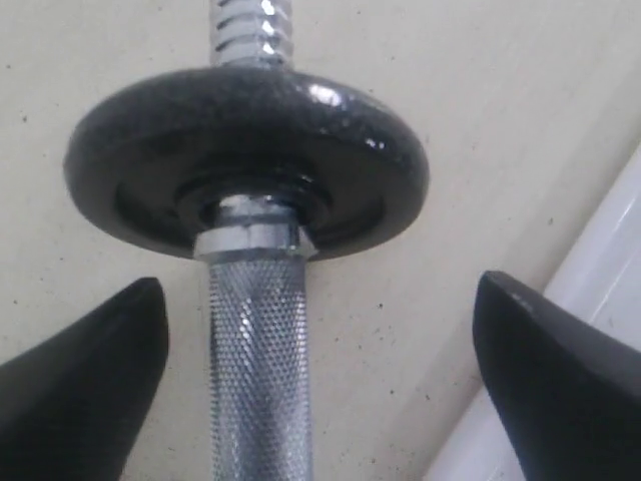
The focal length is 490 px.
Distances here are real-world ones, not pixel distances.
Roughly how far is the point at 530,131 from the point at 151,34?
15.0 centimetres

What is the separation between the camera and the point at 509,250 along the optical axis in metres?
0.169

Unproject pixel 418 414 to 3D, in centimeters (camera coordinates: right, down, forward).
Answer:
(3.2, 6.4, 16.1)

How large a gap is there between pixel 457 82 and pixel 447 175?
0.119ft

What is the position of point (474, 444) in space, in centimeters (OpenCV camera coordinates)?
(4.9, 7.0, 15.5)

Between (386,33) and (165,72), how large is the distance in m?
0.089

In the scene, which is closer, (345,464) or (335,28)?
(345,464)

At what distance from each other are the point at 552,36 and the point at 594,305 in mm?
98

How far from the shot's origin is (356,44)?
0.193 m

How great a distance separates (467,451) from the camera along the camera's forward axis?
0.509 feet

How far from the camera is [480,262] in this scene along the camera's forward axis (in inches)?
6.67

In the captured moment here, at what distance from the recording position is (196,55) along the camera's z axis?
196 millimetres

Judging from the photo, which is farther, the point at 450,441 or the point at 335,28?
the point at 335,28

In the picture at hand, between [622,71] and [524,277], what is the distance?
8.3 centimetres

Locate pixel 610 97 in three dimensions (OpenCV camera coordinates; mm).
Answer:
(103, -43, 176)

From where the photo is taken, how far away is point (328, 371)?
0.550 feet

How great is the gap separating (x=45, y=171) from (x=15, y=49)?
57 millimetres

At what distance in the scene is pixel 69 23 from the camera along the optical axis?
20.5 centimetres

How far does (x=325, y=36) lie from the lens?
19.5 cm

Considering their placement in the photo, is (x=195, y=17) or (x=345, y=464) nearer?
(x=345, y=464)

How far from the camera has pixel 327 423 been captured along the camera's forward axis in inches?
6.45
